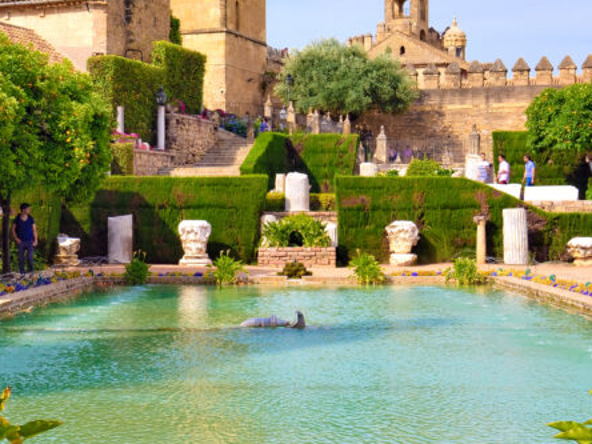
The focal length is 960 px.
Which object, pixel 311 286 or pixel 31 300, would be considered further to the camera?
pixel 311 286

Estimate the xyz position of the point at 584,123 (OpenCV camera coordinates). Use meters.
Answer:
(11.37, -3.91, 38.14)

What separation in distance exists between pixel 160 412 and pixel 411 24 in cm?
6714

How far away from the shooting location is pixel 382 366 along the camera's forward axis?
10.8 metres

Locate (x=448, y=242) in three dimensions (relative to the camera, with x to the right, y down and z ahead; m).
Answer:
(4.00, 0.51, 25.39)

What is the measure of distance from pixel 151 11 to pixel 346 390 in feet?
109

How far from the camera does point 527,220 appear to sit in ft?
85.8

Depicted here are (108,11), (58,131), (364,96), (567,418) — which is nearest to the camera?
(567,418)

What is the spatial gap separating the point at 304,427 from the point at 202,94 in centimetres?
3601

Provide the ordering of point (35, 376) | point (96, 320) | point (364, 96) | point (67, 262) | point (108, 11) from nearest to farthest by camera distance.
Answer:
1. point (35, 376)
2. point (96, 320)
3. point (67, 262)
4. point (108, 11)
5. point (364, 96)

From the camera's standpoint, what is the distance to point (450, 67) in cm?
4942

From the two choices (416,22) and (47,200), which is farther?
(416,22)

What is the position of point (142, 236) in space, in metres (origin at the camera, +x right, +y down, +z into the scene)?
(-4.04, 0.38, 24.96)

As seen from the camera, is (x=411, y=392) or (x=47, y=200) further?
(x=47, y=200)

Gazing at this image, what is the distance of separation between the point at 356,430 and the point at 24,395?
327 centimetres

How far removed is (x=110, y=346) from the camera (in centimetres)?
1213

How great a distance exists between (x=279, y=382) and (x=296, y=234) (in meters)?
14.8

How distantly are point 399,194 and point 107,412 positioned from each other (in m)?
17.4

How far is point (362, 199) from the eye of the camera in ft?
81.6

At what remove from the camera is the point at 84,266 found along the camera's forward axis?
22736 millimetres

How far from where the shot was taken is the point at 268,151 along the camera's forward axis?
33915 millimetres

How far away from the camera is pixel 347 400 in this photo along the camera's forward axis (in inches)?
353

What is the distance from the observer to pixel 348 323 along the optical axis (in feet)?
47.5
